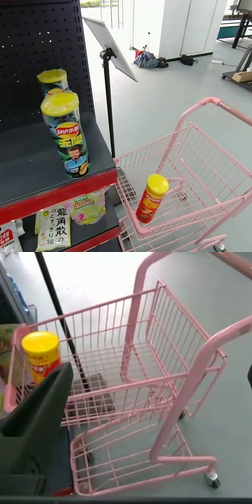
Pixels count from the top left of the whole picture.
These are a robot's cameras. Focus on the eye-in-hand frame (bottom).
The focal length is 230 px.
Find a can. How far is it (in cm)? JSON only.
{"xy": [39, 355], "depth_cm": 44.0}
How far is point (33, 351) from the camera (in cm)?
43.3
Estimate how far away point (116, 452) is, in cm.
112.5
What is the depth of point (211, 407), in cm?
133.3
